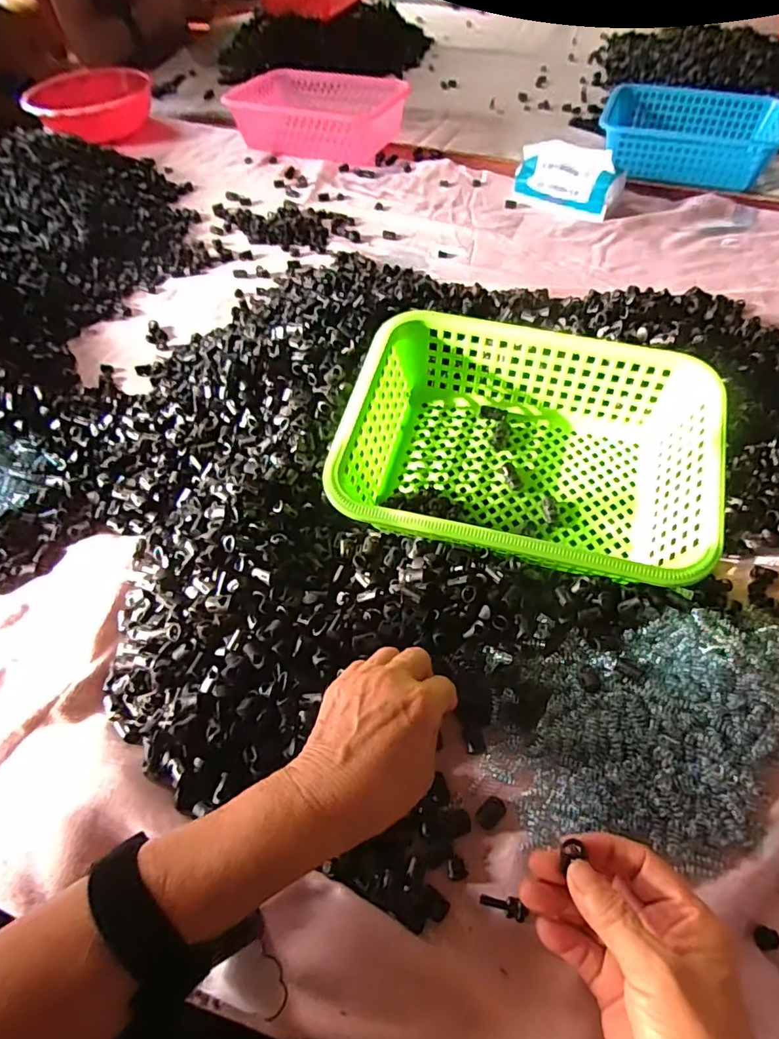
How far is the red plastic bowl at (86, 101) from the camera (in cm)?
105.8
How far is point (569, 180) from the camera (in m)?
0.793
